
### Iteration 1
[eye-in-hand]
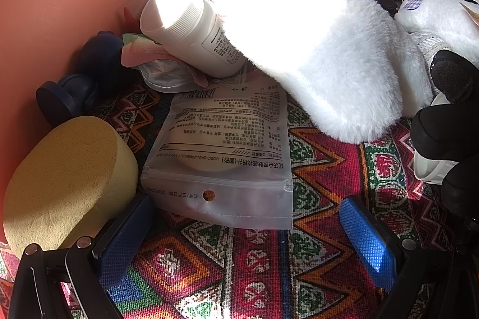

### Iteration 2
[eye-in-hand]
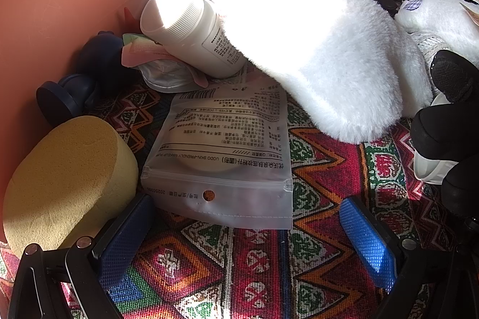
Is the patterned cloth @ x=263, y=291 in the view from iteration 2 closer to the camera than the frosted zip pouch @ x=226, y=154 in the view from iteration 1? yes
